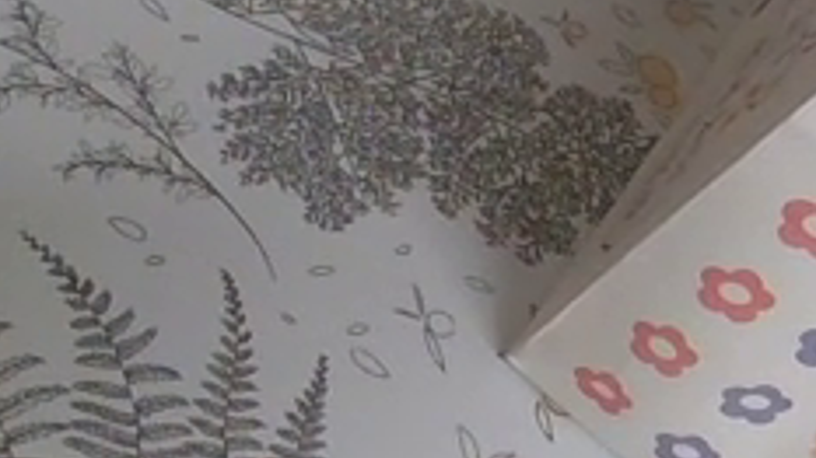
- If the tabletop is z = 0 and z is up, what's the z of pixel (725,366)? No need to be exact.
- Approx. 2 inches
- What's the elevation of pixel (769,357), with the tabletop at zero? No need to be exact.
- Approx. 2 inches
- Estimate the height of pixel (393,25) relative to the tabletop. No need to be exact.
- Approx. 0 inches
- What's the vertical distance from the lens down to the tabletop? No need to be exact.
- Approx. 10 inches
